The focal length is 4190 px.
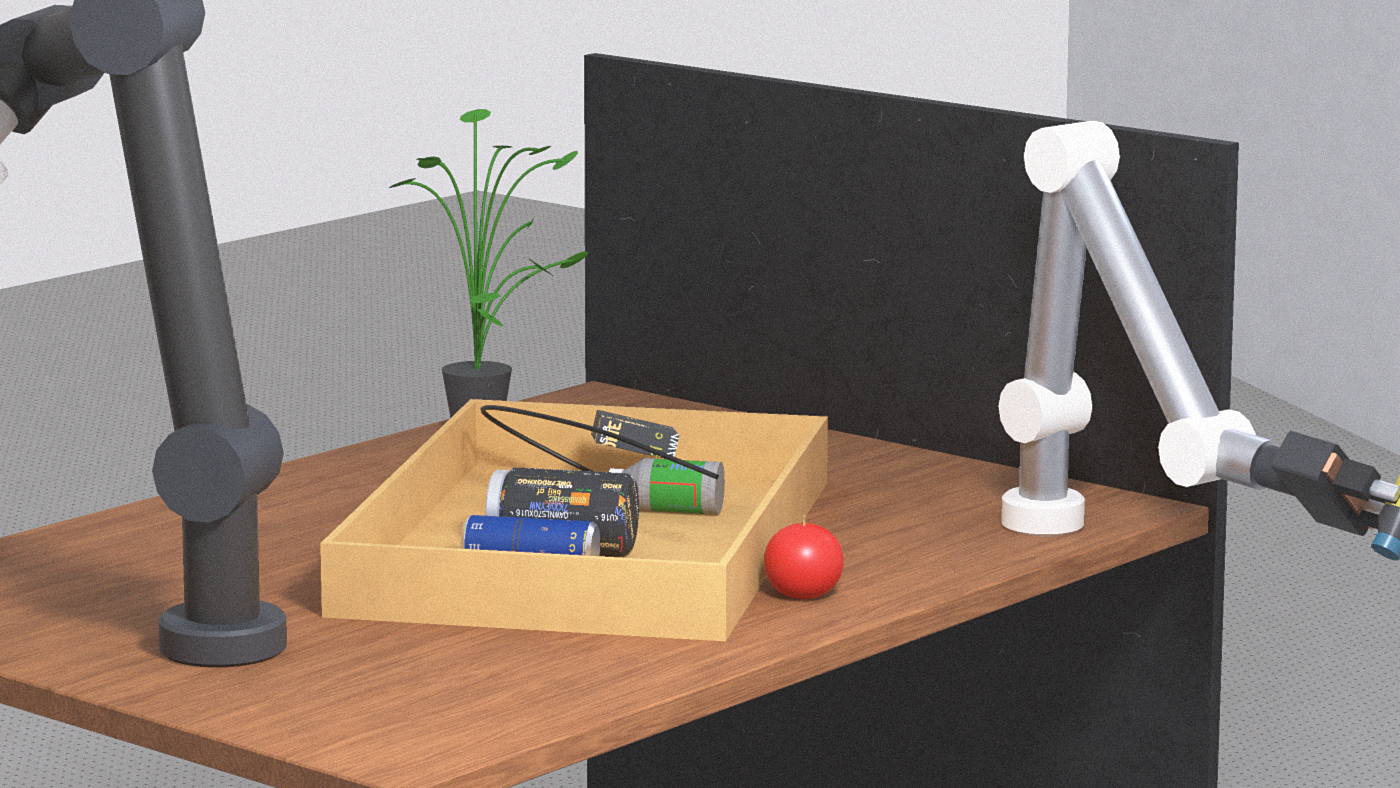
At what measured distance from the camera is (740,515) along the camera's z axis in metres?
4.440

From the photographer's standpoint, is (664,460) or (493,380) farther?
(493,380)

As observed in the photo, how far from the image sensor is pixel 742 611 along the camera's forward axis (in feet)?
13.427

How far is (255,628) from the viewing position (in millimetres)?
3928

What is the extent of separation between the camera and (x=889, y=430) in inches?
187.29

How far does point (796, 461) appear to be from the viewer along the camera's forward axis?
437.5cm

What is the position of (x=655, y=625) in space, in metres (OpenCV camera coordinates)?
(-0.043, 0.222, 4.019)

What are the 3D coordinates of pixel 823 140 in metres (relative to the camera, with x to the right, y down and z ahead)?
(0.140, -0.287, 4.744)

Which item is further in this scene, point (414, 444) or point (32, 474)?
point (32, 474)

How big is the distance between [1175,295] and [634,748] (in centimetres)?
102.2

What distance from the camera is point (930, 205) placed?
15.290 ft

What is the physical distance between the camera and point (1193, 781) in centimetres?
456.7

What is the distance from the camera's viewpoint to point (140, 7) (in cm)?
379.7

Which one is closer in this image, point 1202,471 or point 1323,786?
point 1202,471

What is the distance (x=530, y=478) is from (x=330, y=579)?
28.8 cm

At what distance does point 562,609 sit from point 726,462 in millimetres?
594

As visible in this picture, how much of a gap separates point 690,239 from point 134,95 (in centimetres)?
118.4
